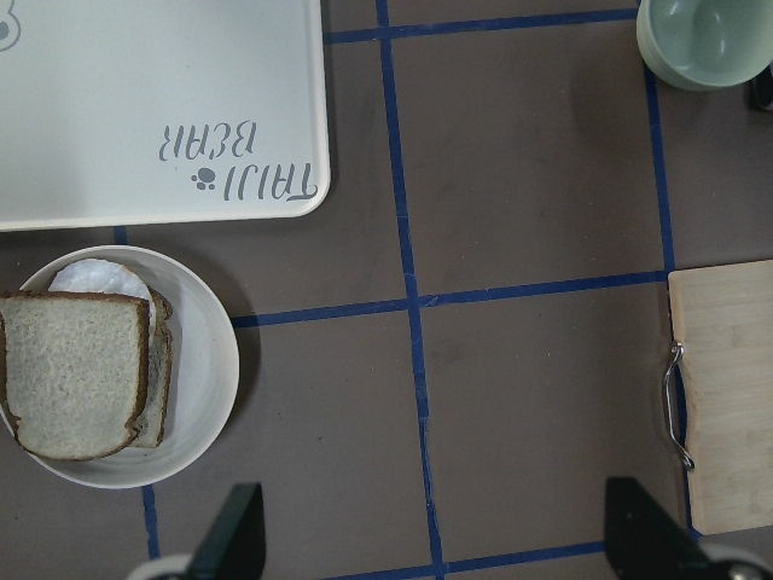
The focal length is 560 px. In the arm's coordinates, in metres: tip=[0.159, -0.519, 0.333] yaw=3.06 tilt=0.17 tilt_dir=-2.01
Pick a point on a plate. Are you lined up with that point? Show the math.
Plate: pixel (208, 364)
Going straight down, the gripper lands at: (381, 375)
Gap right in the picture ≈ -0.149 m
Gap up in the picture ≈ 0.014 m
Picture right, in the arm's axes = (cos(yaw), sin(yaw)) = (cos(3.06), sin(3.06)) = (-0.997, 0.082)
Picture up, in the arm's axes = (-sin(yaw), cos(yaw)) = (-0.082, -0.997)
Move = gap right * picture right + gap up * picture up = -0.149 * (-0.997, 0.082) + 0.014 * (-0.082, -0.997) = (0.147, -0.026) m
Goal = tip + move = (0.159, -0.519) + (0.147, -0.026) = (0.306, -0.545) m
Distance to move = sqrt(0.147^2 + (-0.026)^2) = 0.149 m
Lined up (within 0.02 m)? 0.149 >= 0.02, so no
